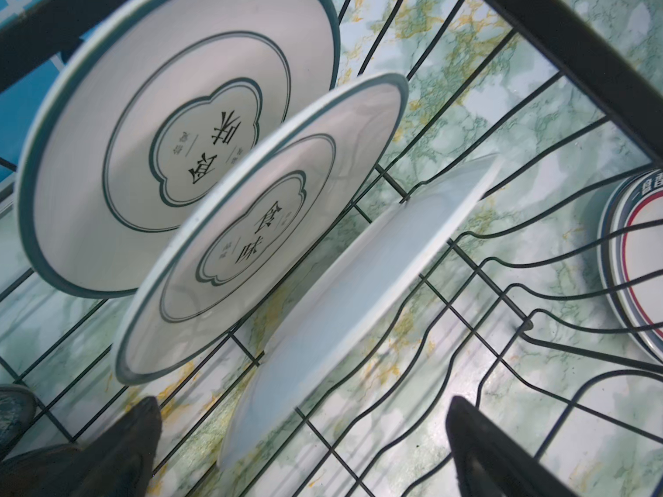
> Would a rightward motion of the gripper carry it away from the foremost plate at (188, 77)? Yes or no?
Yes
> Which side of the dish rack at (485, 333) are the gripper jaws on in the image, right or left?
left
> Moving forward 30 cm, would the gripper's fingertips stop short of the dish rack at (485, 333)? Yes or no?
No
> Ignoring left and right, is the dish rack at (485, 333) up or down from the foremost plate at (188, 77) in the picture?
down
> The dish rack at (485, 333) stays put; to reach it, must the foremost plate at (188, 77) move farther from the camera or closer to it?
farther
